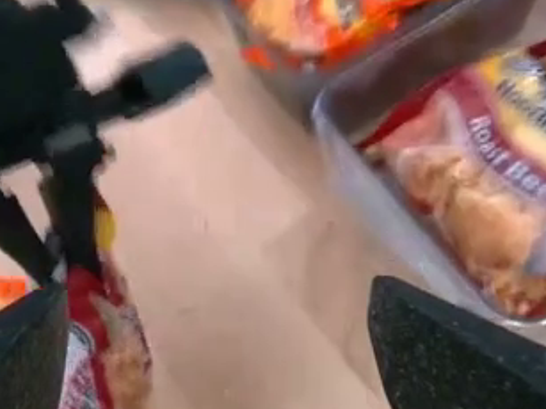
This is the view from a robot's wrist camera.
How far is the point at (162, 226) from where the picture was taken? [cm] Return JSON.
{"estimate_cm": 41.5}

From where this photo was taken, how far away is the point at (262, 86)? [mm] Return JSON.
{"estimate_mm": 461}

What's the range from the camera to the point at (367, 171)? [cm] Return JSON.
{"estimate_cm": 31.2}

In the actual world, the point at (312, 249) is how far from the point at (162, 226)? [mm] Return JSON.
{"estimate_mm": 109}

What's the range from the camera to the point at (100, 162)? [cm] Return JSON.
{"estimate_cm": 22.9}

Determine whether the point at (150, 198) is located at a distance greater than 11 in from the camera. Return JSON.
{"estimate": true}

